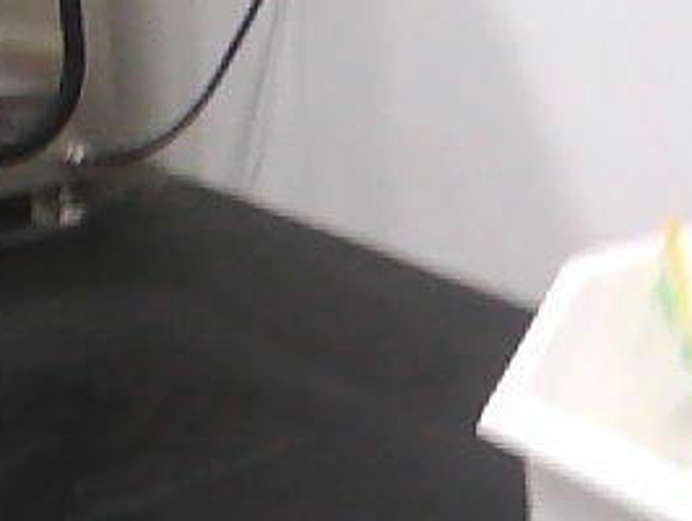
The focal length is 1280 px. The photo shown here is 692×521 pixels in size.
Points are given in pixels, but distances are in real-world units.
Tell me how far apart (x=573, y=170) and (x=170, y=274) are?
28.9 centimetres

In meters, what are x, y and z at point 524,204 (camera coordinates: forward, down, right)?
(0.823, -0.035, 0.114)

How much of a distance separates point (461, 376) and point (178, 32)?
48.6 centimetres

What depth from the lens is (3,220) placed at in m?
0.981

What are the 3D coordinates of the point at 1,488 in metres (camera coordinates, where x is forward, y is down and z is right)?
(0.598, 0.107, -0.161)

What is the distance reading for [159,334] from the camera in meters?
0.783

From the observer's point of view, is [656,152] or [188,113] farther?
[188,113]

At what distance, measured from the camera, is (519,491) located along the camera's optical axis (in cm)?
60.2

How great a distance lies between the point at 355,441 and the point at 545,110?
0.262 meters

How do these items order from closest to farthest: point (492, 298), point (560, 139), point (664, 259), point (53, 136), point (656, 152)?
point (664, 259)
point (656, 152)
point (560, 139)
point (492, 298)
point (53, 136)

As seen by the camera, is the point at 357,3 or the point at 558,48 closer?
the point at 558,48

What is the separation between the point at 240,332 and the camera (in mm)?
788

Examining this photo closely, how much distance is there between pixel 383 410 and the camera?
2.240 feet

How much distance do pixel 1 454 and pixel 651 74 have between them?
1.335ft

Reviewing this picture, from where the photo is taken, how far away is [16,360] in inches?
29.24

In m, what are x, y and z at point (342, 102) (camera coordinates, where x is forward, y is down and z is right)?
(0.946, -0.115, -0.002)

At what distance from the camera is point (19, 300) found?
841mm

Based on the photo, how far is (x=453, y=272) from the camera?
2.907ft

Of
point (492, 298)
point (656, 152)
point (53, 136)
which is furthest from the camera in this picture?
point (53, 136)

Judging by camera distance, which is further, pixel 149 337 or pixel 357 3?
pixel 357 3

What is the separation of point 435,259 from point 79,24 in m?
0.323

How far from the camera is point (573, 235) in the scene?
79.5cm
